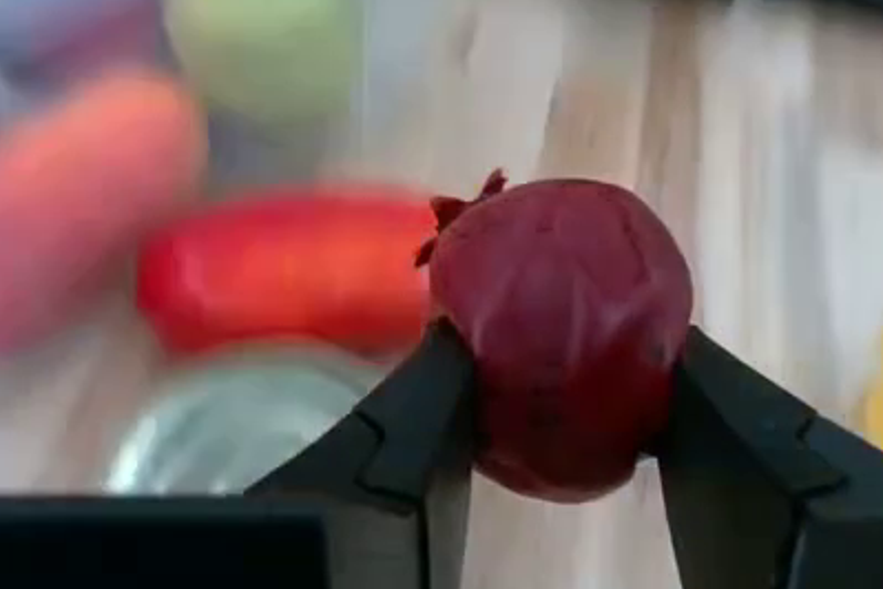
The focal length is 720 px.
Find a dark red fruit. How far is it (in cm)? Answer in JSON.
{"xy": [558, 333], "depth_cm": 9.4}
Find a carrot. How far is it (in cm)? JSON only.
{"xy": [38, 198], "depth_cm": 21.9}
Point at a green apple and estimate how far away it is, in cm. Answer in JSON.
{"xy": [264, 16], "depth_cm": 28.1}
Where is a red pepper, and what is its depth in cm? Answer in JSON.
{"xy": [282, 264], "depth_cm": 21.9}
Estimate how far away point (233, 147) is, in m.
0.302
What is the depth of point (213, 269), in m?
0.216
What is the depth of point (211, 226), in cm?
22.3
